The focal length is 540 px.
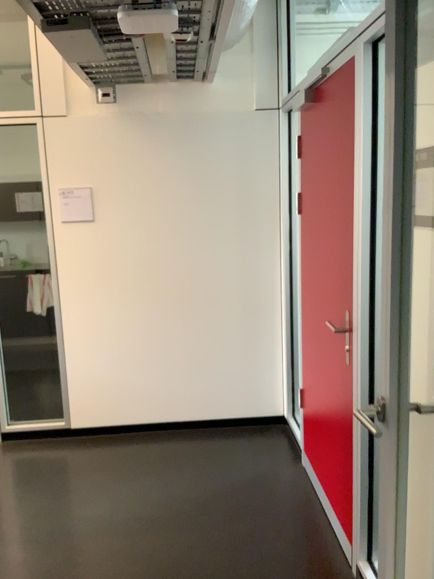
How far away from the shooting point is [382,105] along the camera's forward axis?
5.64 feet

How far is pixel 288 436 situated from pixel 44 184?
7.63 feet

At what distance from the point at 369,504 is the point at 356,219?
1103 mm

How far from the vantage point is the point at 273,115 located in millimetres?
3543

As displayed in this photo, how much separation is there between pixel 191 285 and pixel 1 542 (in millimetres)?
1876

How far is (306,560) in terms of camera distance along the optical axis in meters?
2.43

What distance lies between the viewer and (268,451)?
349 centimetres

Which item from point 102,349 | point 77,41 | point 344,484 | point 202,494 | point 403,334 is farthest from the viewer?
point 102,349

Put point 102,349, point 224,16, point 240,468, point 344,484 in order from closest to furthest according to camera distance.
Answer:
point 224,16 < point 344,484 < point 240,468 < point 102,349

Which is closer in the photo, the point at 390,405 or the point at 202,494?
the point at 390,405

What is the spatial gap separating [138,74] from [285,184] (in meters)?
1.21

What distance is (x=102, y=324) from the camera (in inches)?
145

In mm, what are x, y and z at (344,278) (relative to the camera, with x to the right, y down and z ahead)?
(559, -49, 2405)

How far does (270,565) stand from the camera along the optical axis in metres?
2.40

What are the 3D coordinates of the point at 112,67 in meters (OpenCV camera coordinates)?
(-0.52, -1.12, 2.73)

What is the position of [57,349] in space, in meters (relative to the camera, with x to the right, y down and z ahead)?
(-1.09, 0.41, 3.68)

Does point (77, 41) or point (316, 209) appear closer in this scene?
point (77, 41)

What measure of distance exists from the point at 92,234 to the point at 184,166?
0.75m

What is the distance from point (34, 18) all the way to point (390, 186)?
4.90 ft

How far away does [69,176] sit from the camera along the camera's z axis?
3523 millimetres

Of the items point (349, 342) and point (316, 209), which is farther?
point (316, 209)

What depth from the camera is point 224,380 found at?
150 inches

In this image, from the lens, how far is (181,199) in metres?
3.59
